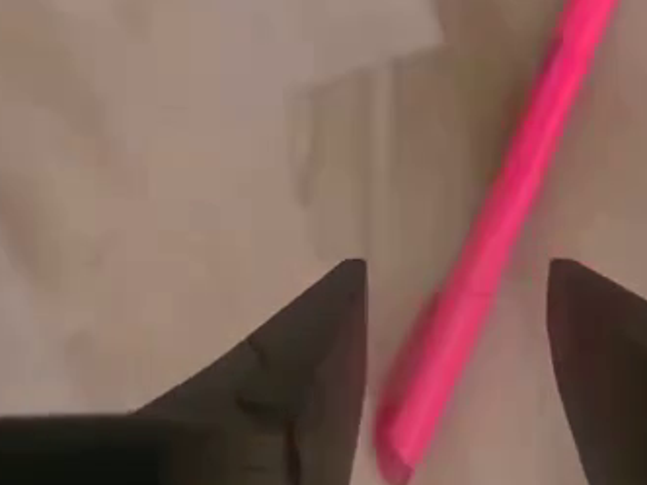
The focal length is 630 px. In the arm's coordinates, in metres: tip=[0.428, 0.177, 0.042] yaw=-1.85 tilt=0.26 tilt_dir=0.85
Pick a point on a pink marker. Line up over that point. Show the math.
Pink marker: pixel (497, 223)
Where the gripper would land: (487, 217)
Gap right in the image ≈ 0.002 m
Gap up in the image ≈ -0.001 m
Image right, in the arm's axes = (cos(yaw), sin(yaw)) = (cos(-1.85), sin(-1.85)) = (-0.276, -0.961)
Image up, in the arm's axes = (-sin(yaw), cos(yaw)) = (0.961, -0.276)
Move = gap right × image right + gap up × image up = 0.002 × (-0.276, -0.961) + (-0.001) × (0.961, -0.276) = (-0.002, -0.002) m
New position = tip + move = (0.428, 0.177) + (-0.002, -0.002) = (0.426, 0.175) m
Distance to move = √((-0.002)² + (-0.002)²) = 0.003 m
Lined up before the move (within 0.02 m)? 0.003 < 0.02, so yes
